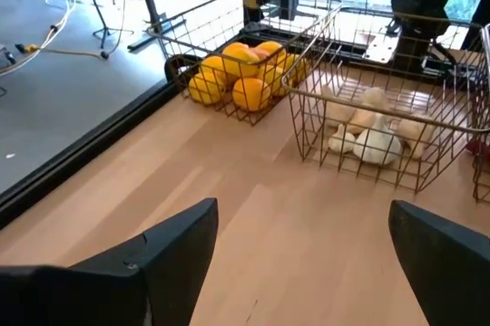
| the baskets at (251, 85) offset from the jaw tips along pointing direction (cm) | 38.8 |
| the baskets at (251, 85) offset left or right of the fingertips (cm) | left: 4.5 |
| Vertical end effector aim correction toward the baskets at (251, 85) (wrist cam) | up |
